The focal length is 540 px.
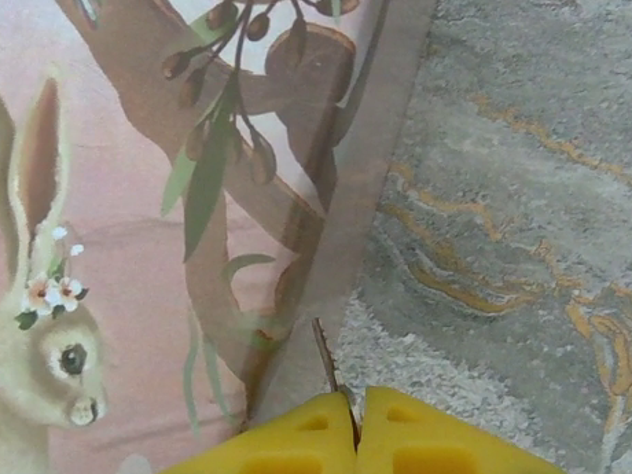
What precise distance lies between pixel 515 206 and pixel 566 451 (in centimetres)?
6.8

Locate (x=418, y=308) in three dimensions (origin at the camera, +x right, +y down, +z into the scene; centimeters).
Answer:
(3.0, 2.1, 15.5)

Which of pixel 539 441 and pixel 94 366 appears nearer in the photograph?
pixel 94 366

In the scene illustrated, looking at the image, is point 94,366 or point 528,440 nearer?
point 94,366

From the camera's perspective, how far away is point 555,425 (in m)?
0.14

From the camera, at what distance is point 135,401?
75 millimetres

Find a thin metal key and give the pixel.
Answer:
[324, 359]

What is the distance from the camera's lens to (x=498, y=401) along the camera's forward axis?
0.15 m

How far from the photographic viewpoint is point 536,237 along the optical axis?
0.15m

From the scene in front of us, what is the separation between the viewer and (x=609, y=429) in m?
0.14

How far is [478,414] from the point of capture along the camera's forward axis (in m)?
0.15

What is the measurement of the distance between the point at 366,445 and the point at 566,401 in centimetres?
9.7

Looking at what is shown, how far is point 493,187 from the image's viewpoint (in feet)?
0.49

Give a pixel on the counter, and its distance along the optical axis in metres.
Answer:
[568, 164], 0.146 metres

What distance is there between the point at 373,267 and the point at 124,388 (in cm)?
9.4

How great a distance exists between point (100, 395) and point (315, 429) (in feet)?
0.10

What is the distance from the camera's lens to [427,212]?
0.15 metres

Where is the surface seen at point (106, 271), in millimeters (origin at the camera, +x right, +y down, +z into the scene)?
(-29, 5, 77)
